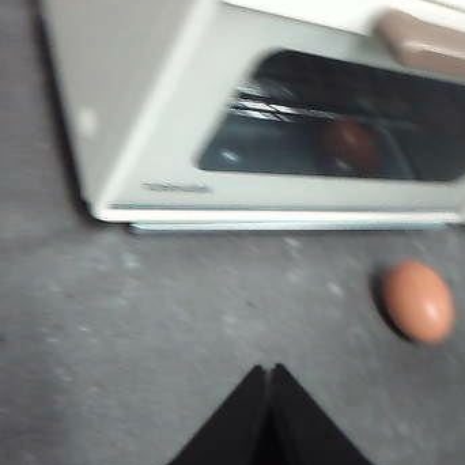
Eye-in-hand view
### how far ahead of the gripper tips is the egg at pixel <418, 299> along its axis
27 centimetres

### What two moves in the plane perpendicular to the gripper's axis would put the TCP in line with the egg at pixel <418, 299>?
10 centimetres to the right, then 12 centimetres down

